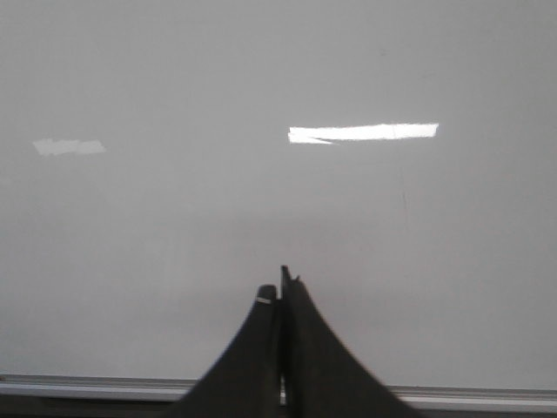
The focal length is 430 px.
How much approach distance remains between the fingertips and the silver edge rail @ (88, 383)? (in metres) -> 0.203 meters in the pointing direction.
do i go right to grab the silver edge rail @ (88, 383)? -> No.
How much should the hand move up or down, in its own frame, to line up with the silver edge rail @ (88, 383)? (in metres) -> Should be 0.218 meters down.
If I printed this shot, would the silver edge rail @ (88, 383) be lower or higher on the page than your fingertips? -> In the shot, the silver edge rail @ (88, 383) appears lower than the fingertips.
